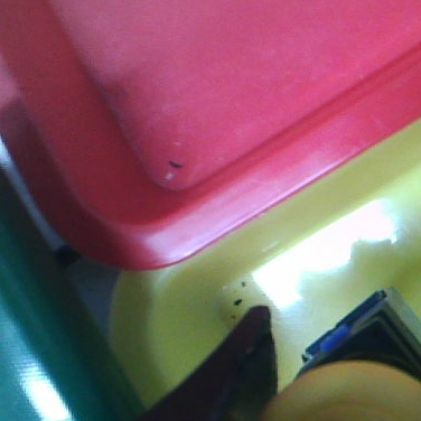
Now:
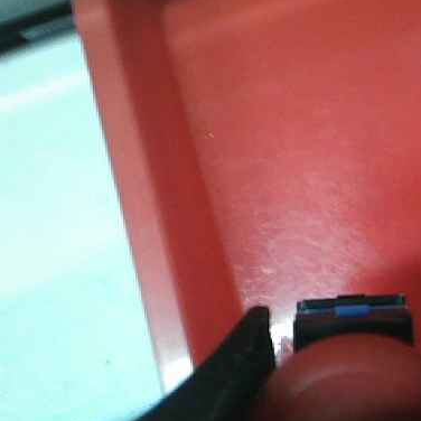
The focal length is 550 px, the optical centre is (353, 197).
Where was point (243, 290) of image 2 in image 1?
[61, 7]
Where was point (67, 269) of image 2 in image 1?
out of view
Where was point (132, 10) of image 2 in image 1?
out of view
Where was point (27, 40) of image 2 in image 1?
out of view
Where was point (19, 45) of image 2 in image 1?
out of view
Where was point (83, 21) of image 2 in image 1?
out of view
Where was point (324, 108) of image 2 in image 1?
out of view
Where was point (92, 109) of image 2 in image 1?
out of view
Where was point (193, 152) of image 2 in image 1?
out of view
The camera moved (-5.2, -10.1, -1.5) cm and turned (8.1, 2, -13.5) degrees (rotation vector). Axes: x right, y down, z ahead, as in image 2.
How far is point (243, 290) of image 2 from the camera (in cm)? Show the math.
In image 1: (61, 7)
Lens distortion: small
Corrected for the turn = (61, 7) rotated by (-8.1, -2, 13.5) degrees = (93, 25)
Shift in y = 25 - 290 = -265 px
Pixels from centre = 25 - 197 = -172 px
Depth = (focal length · move down - pixels from centre · move ahead) / shift = (550 · (-10.1) - (-172) · (-1.5)) / (-265) = (-5555 - 258) / (-265) = -5813 / (-265) = 21.9 cm
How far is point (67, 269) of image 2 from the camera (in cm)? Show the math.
In image 1: out of view, so can't triangulate
Depth ≈ 23.0 cm
